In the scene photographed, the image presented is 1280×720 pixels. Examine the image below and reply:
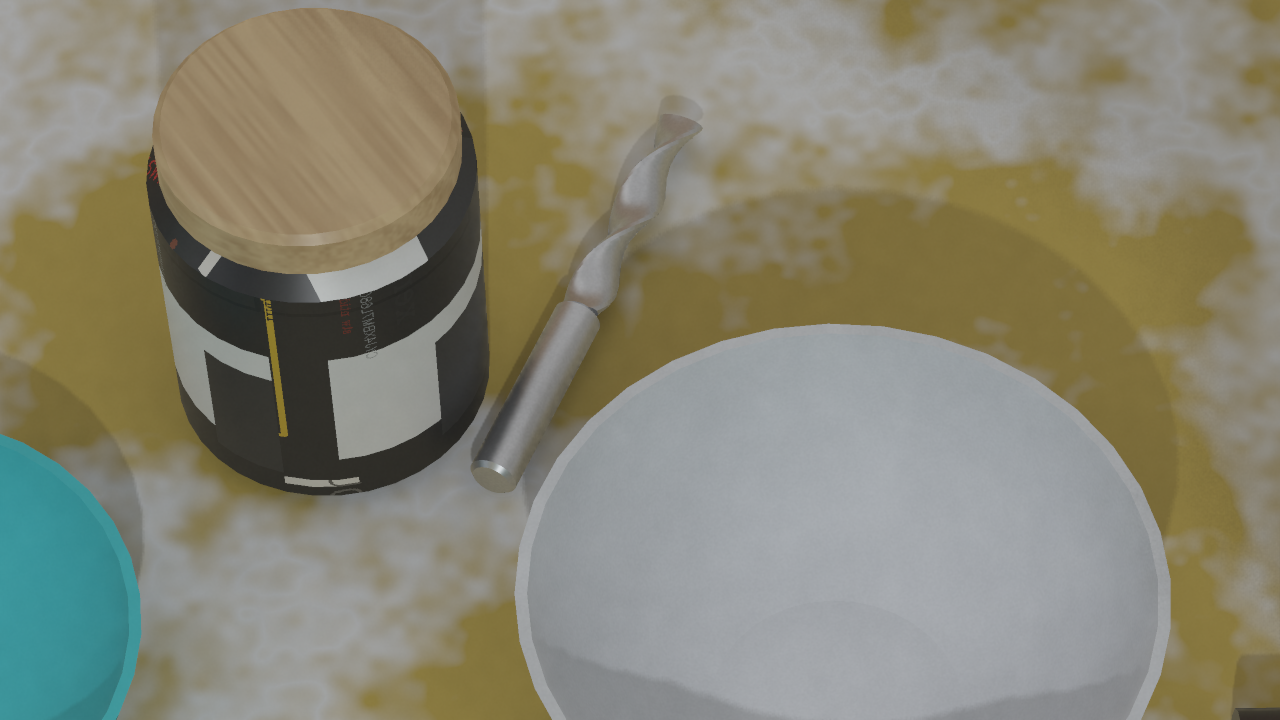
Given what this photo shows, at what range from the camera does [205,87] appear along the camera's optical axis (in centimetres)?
107.6

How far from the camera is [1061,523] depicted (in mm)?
1089

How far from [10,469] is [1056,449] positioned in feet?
0.86

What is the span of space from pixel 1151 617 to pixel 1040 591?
0.05 meters

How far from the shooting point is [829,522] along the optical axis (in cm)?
111.4

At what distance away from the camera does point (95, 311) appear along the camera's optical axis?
1172 mm

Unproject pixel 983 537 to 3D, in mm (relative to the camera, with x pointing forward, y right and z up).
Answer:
(1104, 86, -45)

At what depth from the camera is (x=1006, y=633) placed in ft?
3.60

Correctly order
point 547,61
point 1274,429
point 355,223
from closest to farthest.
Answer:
point 355,223
point 1274,429
point 547,61

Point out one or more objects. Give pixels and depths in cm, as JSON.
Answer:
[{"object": "jar", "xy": [320, 251], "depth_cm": 105.2}]

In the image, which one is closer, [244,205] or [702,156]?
[244,205]

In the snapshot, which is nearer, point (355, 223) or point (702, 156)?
point (355, 223)

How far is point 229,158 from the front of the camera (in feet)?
3.49

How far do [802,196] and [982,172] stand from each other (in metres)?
0.05

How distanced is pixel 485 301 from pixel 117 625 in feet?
0.43

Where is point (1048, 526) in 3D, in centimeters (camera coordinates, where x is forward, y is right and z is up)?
(109.2, 10.1, -4.1)

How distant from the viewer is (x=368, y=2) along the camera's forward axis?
4.052 feet

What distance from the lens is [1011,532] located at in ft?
3.61
